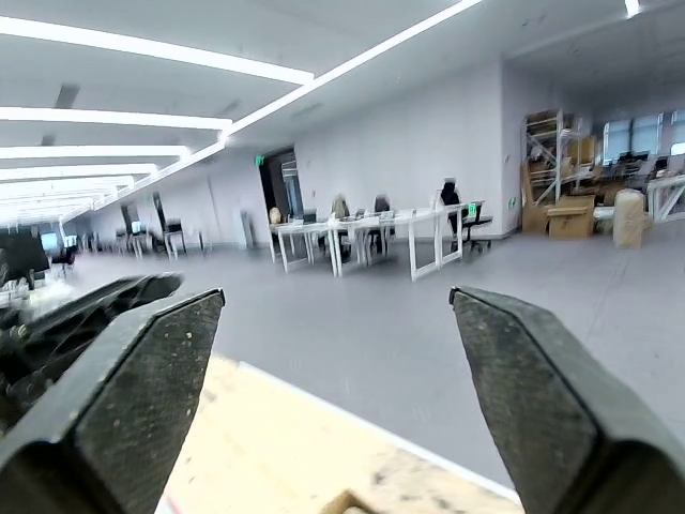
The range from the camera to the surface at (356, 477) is 0.39 m.
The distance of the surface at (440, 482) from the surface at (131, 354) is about 0.41 m.
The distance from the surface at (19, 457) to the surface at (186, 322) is 0.04 m.
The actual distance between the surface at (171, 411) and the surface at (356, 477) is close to 0.39 m.
